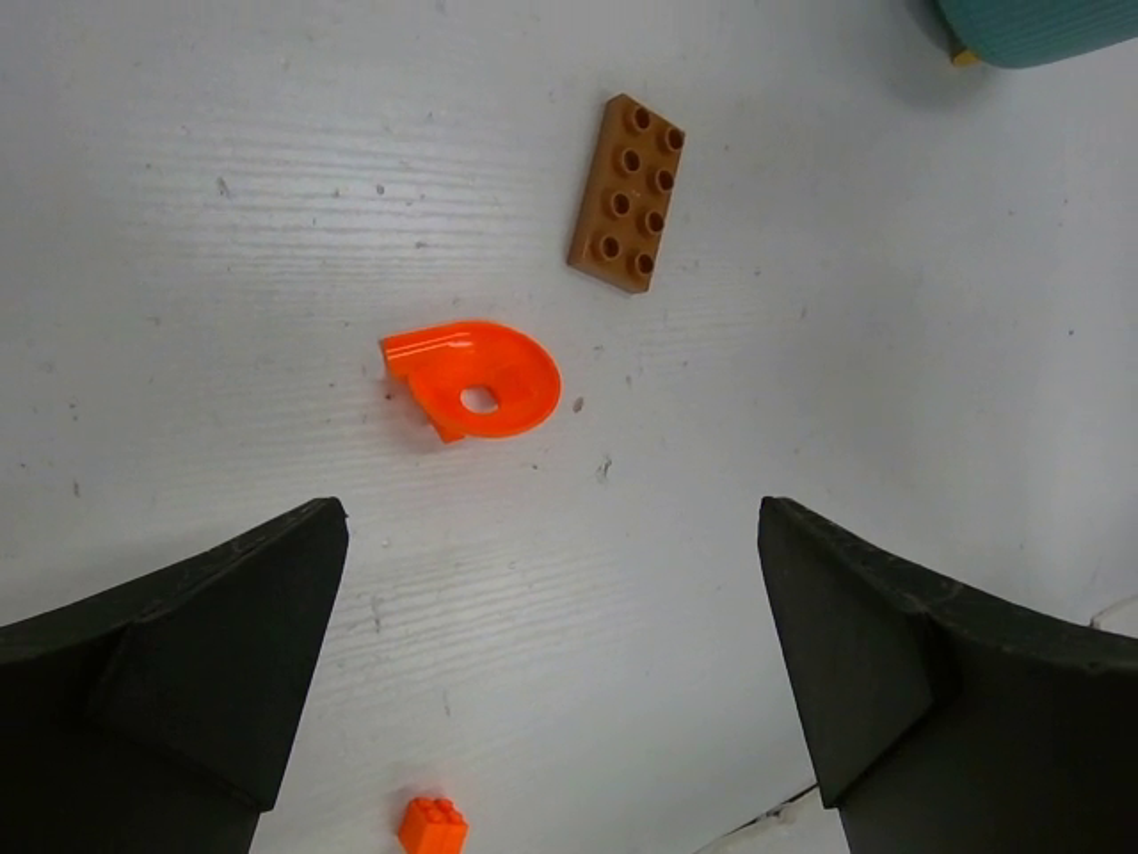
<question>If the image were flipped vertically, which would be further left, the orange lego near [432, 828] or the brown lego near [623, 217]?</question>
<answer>The orange lego</answer>
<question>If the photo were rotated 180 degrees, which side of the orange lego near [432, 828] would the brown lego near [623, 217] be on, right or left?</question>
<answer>Left</answer>
